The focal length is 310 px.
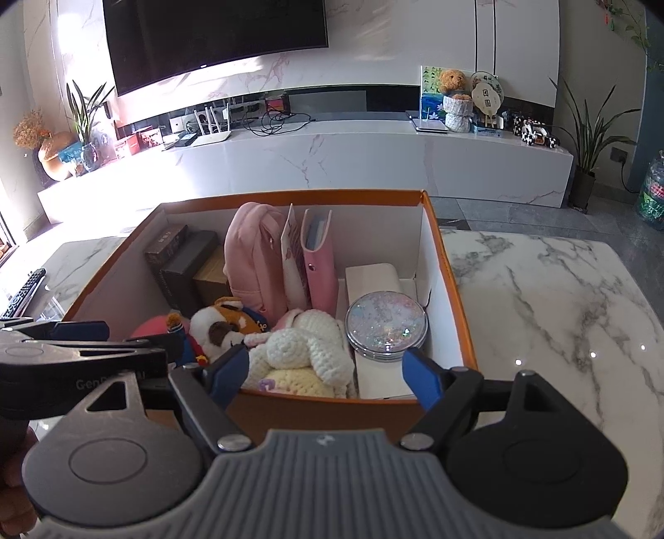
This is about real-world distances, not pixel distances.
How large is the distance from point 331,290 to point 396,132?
3.826 ft

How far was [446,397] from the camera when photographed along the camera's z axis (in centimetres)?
7.6

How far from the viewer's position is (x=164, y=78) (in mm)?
1207

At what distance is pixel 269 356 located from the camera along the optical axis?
215 mm

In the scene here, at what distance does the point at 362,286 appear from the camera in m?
0.32

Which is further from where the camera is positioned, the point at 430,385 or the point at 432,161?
the point at 432,161

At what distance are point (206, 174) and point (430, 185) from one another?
1.08 m

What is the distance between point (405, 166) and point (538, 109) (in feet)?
2.84

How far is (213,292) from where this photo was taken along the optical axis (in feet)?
1.00

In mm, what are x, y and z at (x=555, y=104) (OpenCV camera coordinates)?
(1227, -933, 1123)

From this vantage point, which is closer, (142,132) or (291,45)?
(291,45)

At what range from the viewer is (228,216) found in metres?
0.32

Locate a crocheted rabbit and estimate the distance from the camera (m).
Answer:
(299, 348), 0.210 m

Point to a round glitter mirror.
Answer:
[386,324]

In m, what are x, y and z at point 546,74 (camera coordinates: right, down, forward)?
(1.128, -1.046, 1.029)

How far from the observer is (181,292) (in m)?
0.31

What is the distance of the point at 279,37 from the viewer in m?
1.07

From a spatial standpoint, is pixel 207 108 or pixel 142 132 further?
pixel 142 132

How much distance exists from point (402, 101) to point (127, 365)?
5.395ft
